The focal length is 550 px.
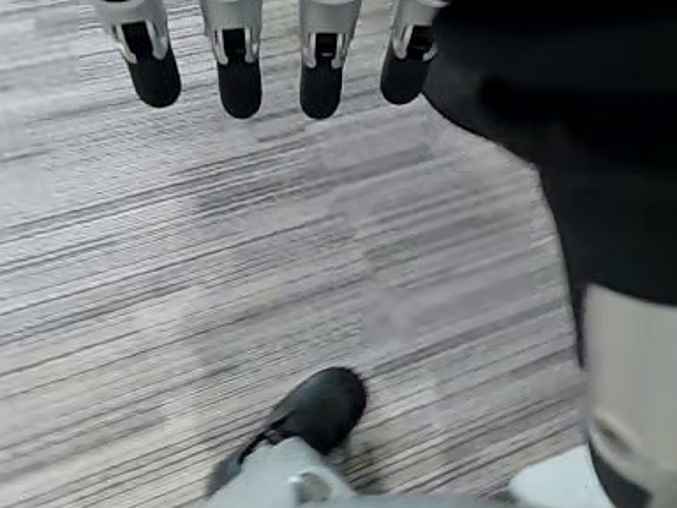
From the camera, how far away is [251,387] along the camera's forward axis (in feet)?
1.856

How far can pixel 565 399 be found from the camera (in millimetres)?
596

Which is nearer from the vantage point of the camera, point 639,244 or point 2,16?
point 639,244

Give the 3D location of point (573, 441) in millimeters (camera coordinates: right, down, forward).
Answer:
(239, 191, 583)

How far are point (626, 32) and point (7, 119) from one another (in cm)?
73.1

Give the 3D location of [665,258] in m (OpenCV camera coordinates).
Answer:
(0.041, 0.000, 0.071)

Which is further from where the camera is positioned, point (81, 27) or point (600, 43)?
point (81, 27)

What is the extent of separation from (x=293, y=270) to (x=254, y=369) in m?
0.115

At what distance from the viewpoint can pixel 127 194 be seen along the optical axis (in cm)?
62.1

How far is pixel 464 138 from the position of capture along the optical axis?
0.699 metres

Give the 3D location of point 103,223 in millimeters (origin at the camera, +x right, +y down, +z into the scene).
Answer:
(-263, -35, 606)

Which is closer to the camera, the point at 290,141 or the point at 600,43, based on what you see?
the point at 600,43

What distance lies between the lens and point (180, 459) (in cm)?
53.5

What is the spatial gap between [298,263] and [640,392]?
1.780 ft

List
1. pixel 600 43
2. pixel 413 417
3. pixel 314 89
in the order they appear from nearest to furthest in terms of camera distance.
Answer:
pixel 600 43 → pixel 314 89 → pixel 413 417

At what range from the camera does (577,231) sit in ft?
0.267

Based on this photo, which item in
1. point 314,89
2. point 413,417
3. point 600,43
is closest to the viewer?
point 600,43

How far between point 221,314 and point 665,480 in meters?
0.530

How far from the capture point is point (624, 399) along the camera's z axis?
0.083 meters

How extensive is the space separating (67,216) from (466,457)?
1.628 feet

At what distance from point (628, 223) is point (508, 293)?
58.1cm

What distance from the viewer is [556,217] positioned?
8.4 centimetres

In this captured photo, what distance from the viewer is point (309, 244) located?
2.054ft
